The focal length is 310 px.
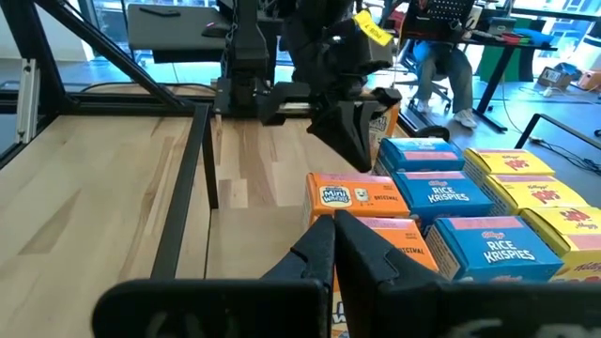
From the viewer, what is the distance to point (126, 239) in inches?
14.78

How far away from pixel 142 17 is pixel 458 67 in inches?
112.30

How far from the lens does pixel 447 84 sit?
3507mm

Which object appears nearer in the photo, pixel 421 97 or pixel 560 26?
pixel 421 97

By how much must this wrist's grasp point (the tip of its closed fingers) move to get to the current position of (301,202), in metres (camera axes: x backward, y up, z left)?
(-0.359, -0.031, 0.017)

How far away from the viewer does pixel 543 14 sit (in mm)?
3841

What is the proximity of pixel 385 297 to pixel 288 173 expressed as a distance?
472mm

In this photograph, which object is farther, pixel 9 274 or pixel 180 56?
pixel 180 56

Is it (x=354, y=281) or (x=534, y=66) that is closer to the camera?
(x=354, y=281)

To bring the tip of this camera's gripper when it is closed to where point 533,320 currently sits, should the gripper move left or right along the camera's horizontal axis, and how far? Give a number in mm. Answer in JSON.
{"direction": "right", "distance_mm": 17}

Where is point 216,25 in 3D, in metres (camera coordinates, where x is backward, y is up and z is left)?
(-1.054, 0.499, 0.311)

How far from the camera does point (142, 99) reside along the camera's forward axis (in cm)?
66.4

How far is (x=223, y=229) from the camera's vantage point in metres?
0.349

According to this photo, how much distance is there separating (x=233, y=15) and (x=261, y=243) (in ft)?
1.469

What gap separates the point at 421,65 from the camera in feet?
10.237

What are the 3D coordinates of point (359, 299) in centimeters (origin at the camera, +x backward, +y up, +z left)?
(-7.2, -3.1, -1.3)

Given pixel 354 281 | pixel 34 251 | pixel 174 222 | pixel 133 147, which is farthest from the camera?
pixel 133 147

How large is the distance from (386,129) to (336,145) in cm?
24.0

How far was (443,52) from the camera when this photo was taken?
294.2 cm

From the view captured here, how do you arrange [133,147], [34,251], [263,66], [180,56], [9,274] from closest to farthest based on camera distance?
[9,274] → [34,251] → [133,147] → [263,66] → [180,56]

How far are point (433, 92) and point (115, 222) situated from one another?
146.59 inches

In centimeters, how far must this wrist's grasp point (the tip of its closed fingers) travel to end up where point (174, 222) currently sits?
10.5

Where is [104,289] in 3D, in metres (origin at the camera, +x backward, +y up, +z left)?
(-0.321, -0.127, 0.213)

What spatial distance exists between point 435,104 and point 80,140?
3.518 meters

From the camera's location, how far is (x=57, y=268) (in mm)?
334

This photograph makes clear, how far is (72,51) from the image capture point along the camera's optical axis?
308.4cm

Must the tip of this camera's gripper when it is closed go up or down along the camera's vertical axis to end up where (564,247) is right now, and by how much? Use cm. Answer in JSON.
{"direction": "down", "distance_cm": 3.4}
